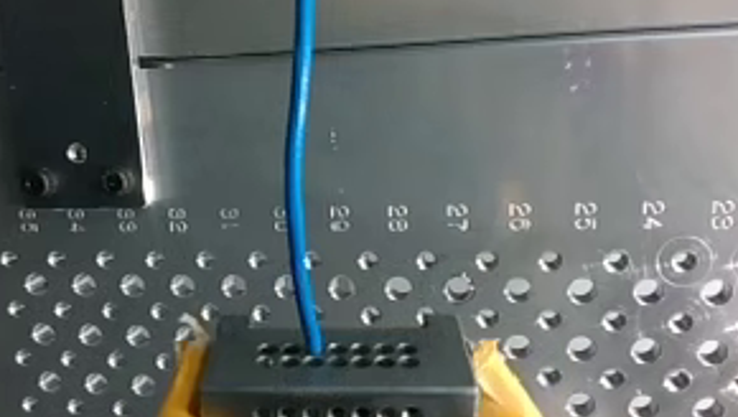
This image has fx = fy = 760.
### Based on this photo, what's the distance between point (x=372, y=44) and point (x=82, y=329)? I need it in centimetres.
approximately 15.3 cm

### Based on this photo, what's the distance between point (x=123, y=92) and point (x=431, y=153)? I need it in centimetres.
approximately 10.8 cm

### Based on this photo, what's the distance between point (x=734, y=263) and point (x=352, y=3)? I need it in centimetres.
approximately 14.5 cm

